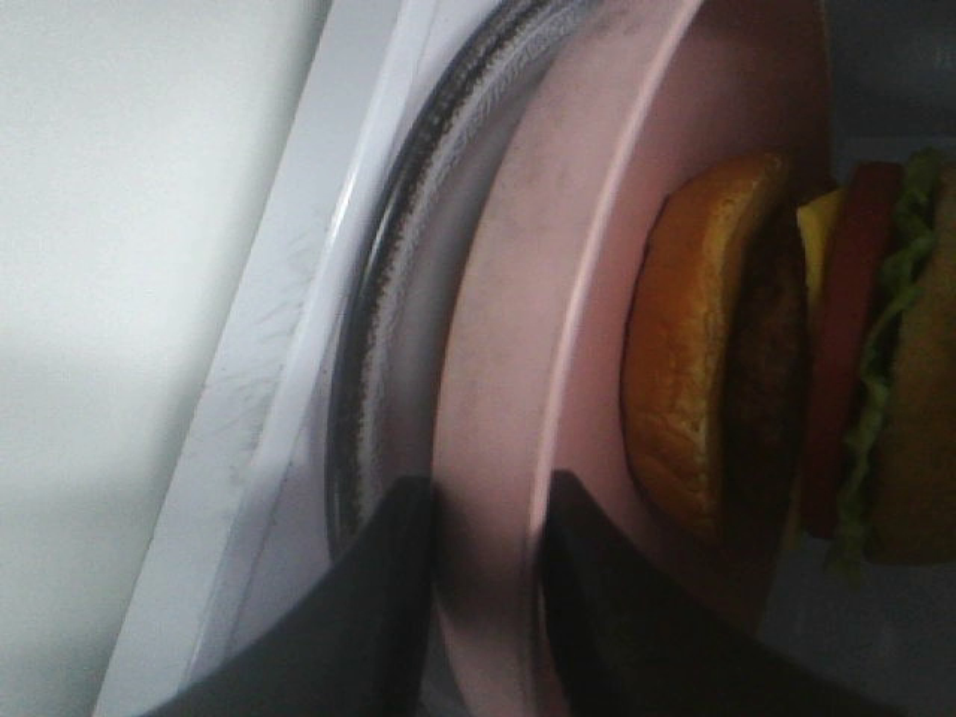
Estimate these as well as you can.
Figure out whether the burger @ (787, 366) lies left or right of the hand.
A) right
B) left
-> A
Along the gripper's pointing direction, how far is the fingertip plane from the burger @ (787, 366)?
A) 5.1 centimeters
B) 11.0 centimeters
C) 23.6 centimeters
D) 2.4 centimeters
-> A
